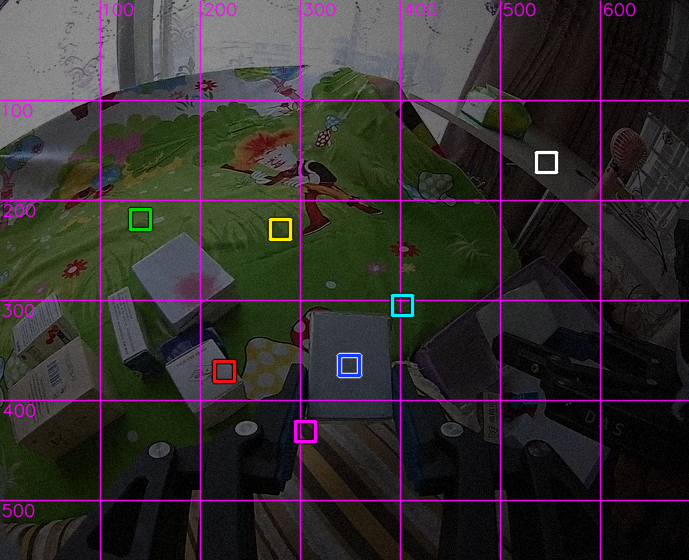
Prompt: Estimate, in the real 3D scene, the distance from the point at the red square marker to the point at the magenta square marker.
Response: I get 6.5 centimetres.

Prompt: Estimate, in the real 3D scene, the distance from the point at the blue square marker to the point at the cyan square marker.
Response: Estimated: 18.7 centimetres.

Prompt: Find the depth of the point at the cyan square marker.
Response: Close to 28.6 centimetres.

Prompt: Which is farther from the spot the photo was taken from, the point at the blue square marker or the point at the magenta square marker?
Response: The point at the magenta square marker sits farther back.

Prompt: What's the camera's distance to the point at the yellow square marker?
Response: It's roughly 33.6 centimetres from the lens.

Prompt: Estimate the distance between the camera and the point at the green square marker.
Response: The depth is 31.7 centimetres.

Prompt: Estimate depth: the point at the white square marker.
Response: That's 48.7 centimetres.

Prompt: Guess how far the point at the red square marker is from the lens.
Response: I'd say 17.8 centimetres.

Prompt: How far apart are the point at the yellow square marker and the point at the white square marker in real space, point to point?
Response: My estimate is 55.2 centimetres.

